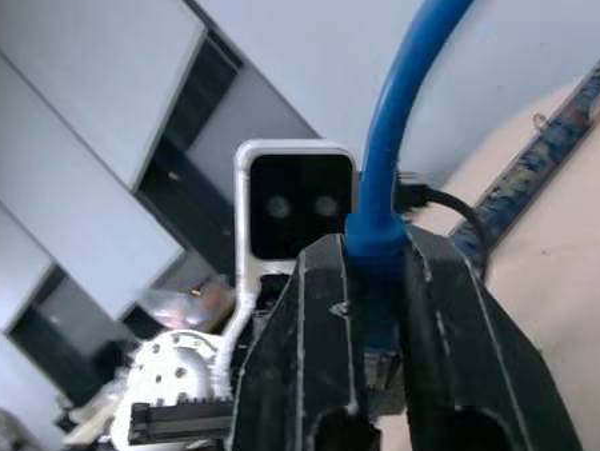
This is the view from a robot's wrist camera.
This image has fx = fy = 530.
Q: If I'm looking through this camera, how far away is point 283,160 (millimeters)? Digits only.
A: 199
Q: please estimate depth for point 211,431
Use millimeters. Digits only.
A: 209
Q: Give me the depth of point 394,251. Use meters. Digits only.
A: 0.083
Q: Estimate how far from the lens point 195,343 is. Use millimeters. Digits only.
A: 277
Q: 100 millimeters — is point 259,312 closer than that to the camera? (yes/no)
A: no
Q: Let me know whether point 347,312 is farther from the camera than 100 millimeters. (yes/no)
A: no
